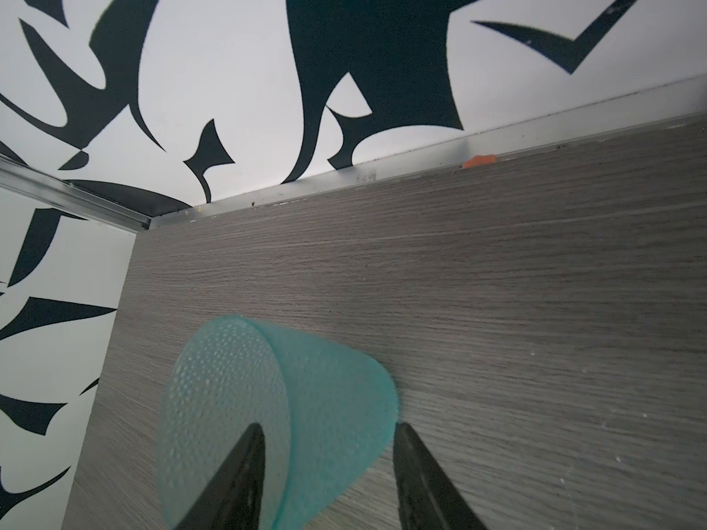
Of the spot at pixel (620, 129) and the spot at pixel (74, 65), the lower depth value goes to the spot at pixel (620, 129).
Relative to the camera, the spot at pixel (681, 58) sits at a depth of 15.6 centimetres.
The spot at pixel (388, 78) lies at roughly 18.9 centimetres from the camera.
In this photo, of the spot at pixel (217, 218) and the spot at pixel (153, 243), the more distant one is the spot at pixel (153, 243).
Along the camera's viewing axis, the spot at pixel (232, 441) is 9.0 centimetres out.
